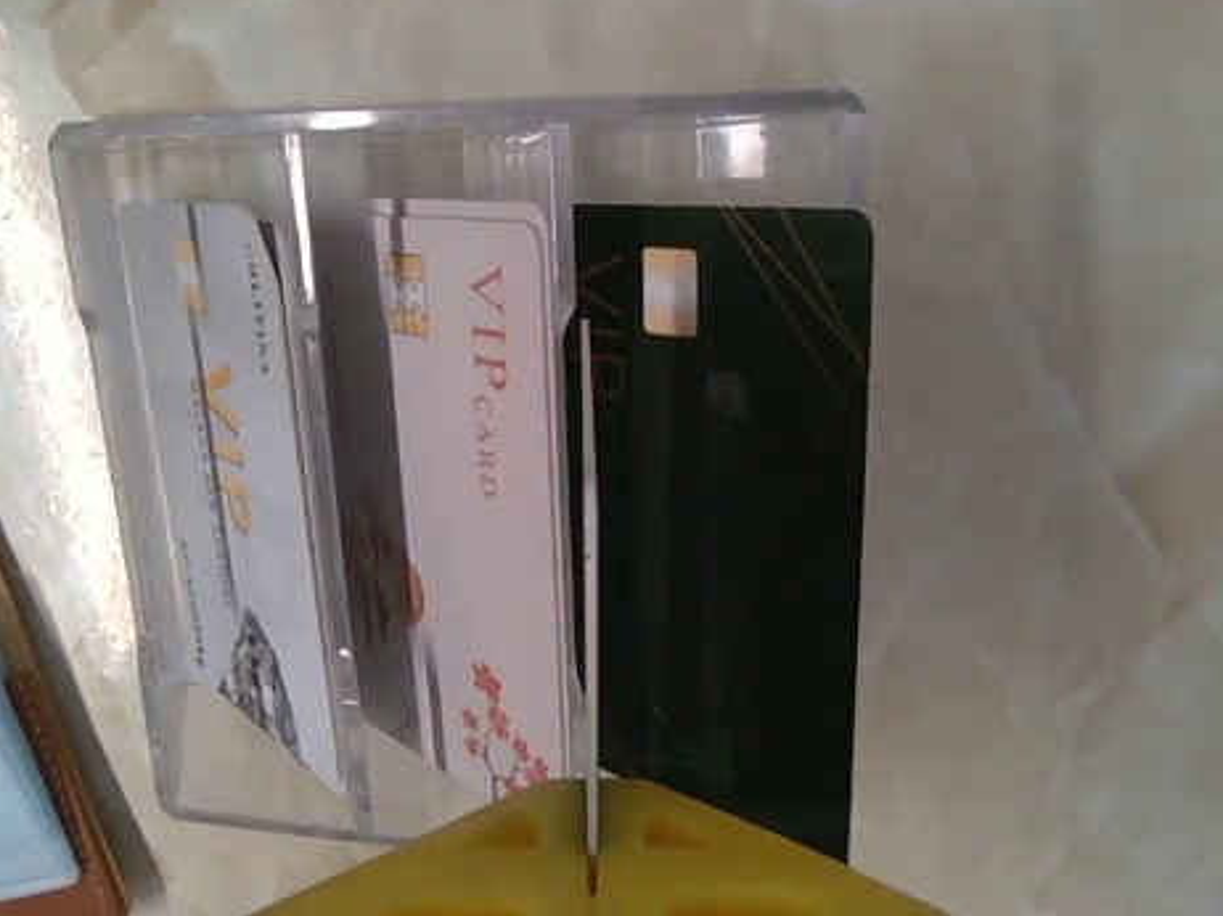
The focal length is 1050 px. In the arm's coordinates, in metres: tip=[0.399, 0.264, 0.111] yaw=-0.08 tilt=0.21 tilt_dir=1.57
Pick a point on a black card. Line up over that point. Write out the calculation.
Black card: at (737, 565)
Spot straight below the gripper: (600, 620)
Error right in the picture ≈ 0.017 m
Error up in the picture ≈ 0.009 m
Picture right, in the arm's axes = (cos(yaw), sin(yaw)) = (cos(-0.08), sin(-0.08)) = (0.997, -0.080)
Picture up, in the arm's axes = (-sin(yaw), cos(yaw)) = (0.080, 0.997)
Move = error right × picture right + error up × picture up = 0.017 × (0.997, -0.080) + 0.009 × (0.080, 0.997) = (0.018, 0.008) m
New position = tip + move = (0.399, 0.264) + (0.018, 0.008) = (0.417, 0.272) m
Distance to move = √(0.018² + 0.008²) = 0.01970 m
Lined up already (within 0.02 m)? 0.01970 < 0.02, so yes
